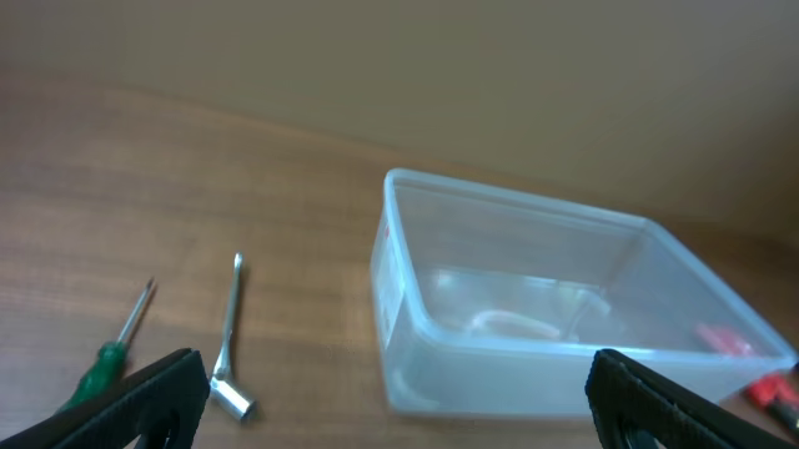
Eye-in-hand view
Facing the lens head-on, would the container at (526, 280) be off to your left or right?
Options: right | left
left

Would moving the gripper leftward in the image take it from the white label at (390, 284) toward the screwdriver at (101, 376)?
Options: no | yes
yes

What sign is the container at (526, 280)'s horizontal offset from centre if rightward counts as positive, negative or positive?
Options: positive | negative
positive

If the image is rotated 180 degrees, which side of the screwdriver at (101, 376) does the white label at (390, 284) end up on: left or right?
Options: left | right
left

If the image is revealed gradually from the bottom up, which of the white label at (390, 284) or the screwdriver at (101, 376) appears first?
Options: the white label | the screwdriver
the screwdriver

